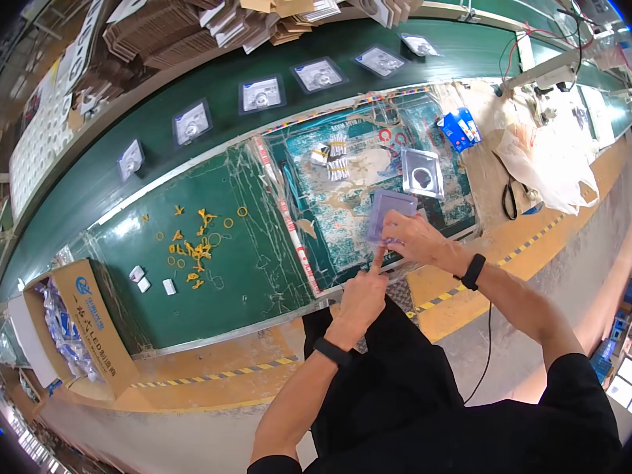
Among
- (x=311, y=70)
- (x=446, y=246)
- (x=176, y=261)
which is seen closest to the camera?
(x=446, y=246)

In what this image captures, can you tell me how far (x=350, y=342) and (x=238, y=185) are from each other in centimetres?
37.4

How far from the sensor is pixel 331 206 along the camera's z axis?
1.640ft

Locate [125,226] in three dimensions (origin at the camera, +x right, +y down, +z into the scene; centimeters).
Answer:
(-48.2, -2.4, 47.3)

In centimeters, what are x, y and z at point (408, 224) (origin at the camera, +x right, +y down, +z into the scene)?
(16.6, -2.2, 41.5)

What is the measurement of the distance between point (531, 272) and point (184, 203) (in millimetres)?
2320

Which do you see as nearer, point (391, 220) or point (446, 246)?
point (446, 246)

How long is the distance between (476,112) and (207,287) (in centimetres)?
81.1

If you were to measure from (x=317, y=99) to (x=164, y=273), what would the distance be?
53.4 cm

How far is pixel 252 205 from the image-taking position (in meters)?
0.49

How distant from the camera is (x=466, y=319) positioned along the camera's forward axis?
1.46 meters

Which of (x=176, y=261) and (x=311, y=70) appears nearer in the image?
(x=311, y=70)

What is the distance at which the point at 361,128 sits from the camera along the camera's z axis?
47.9 centimetres

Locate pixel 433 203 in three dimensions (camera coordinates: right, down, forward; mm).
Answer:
(271, -77, 512)

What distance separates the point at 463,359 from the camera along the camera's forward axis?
157.2cm

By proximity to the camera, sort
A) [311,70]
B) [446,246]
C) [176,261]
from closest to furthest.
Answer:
[446,246]
[311,70]
[176,261]

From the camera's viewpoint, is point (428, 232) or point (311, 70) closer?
point (428, 232)

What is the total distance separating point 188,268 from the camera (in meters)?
0.50

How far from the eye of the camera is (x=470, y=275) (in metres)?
0.35

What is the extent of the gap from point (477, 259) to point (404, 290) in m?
1.06

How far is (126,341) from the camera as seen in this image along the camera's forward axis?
509 millimetres

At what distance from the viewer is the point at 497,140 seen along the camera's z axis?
1.584 ft

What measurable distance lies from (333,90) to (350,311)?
0.46m
